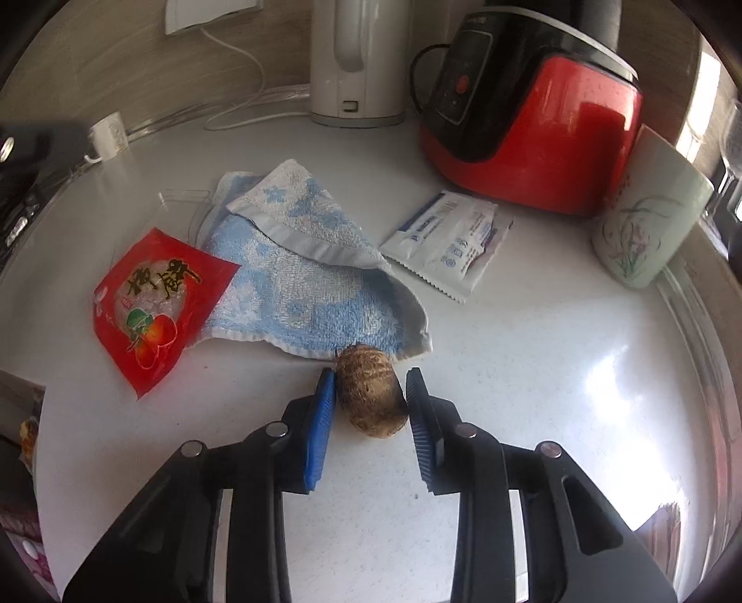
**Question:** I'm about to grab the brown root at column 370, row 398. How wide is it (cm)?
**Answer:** Approx. 2.6 cm

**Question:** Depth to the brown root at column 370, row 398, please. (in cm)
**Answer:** Approx. 10.9 cm

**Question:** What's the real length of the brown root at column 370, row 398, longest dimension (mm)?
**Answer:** Approx. 43 mm

